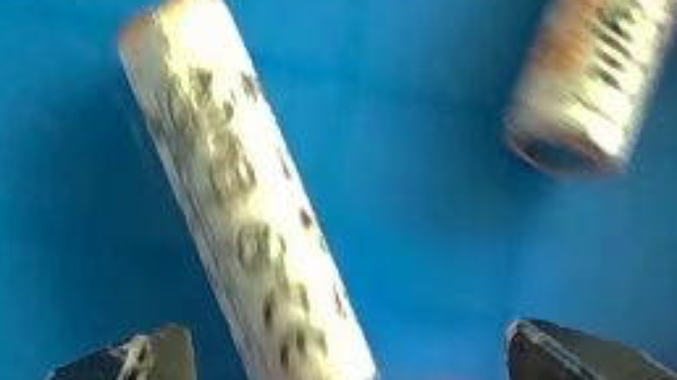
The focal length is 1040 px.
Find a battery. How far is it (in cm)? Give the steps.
Pixel: (258, 237)
Endpoints: (189, 226), (299, 181)
Apparent size = √((299 - 189)² + (226 - 181)²) = 119 px
Actual size ≈ 1.3 cm
Distance = focal length × actual size / apparent size = 1040 × 1.3 / 119 = 11.4 cm
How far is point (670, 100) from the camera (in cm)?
13.6
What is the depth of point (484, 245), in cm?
13.0
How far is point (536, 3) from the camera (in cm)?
13.7
